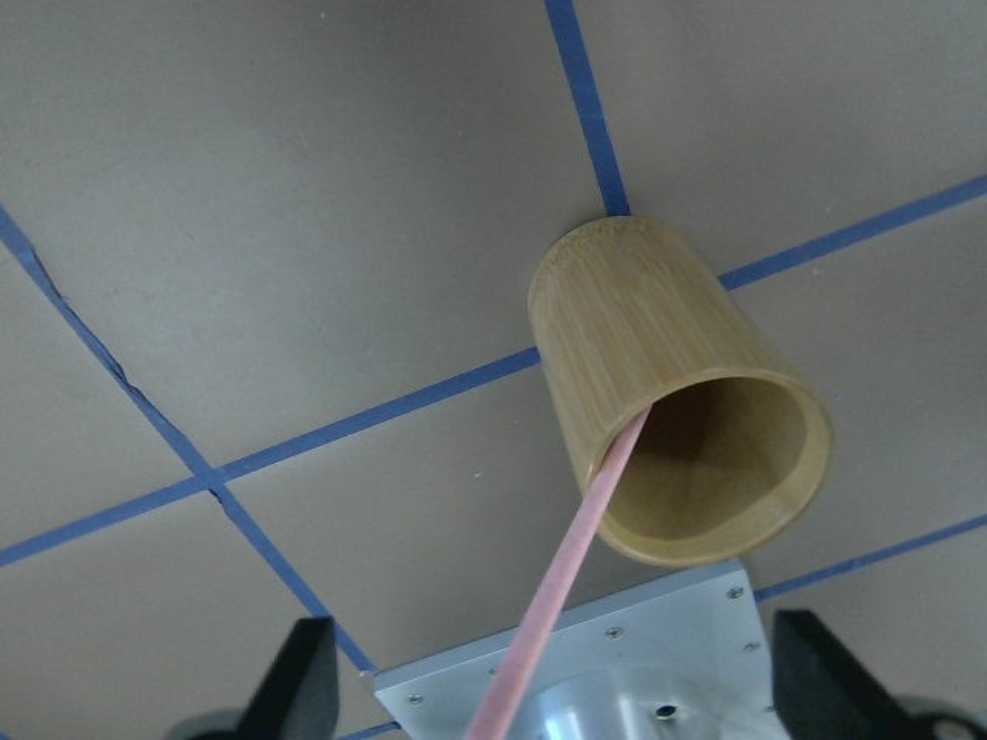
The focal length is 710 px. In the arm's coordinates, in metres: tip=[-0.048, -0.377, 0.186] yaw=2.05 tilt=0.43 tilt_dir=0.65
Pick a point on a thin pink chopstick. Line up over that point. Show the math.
Thin pink chopstick: at (495, 716)
Where the gripper would land: (487, 290)
Error right in the picture ≈ -0.012 m
Error up in the picture ≈ -0.015 m
Picture right, in the arm's axes = (cos(yaw), sin(yaw)) = (cos(2.05), sin(2.05)) = (-0.461, 0.887)
Picture up, in the arm's axes = (-sin(yaw), cos(yaw)) = (-0.887, -0.461)
Move = error right × picture right + error up × picture up = -0.012 × (-0.461, 0.887) + (-0.015) × (-0.887, -0.461) = (0.019, -0.004) m
Goal = tip + move = (-0.048, -0.377) + (0.019, -0.004) = (-0.029, -0.381) m
Length of the move = √(0.019² + (-0.004)²) = 0.019 m
Lined up to begin with (within 0.02 m)? 0.019 < 0.02, so yes
